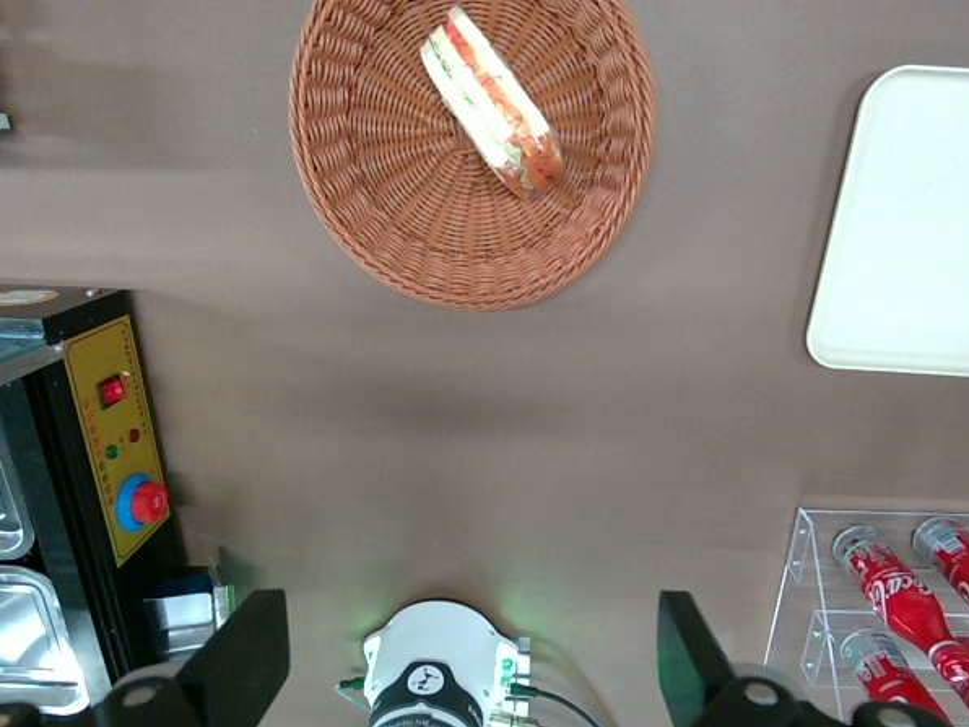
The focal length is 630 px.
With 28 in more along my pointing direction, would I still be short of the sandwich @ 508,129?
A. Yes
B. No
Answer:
B. No
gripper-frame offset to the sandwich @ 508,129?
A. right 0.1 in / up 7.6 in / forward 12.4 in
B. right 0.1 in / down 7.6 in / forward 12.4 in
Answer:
A. right 0.1 in / up 7.6 in / forward 12.4 in
